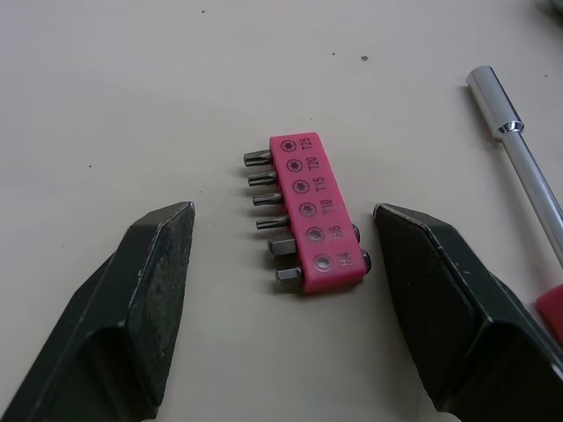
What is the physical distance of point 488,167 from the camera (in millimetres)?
114

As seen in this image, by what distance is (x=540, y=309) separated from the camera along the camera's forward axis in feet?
0.281

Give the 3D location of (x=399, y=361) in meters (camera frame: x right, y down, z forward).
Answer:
(0.028, 0.036, 0.082)

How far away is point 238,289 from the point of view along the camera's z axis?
0.092m

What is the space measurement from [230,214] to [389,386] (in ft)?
0.200

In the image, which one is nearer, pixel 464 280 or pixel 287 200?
pixel 464 280

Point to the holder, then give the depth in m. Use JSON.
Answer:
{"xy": [318, 213], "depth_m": 0.092}

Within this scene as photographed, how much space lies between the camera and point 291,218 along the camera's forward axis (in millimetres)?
91

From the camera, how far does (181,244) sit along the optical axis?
0.289ft

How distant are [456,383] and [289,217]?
52 mm

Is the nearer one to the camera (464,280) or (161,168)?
(464,280)

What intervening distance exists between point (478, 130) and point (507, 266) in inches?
2.08

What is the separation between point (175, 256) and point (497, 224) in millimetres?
92

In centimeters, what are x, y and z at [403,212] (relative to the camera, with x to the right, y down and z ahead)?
(3.2, 0.0, 9.1)

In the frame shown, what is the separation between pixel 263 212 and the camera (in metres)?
0.103

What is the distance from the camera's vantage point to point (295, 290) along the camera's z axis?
0.092 metres

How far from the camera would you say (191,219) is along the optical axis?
9.9cm
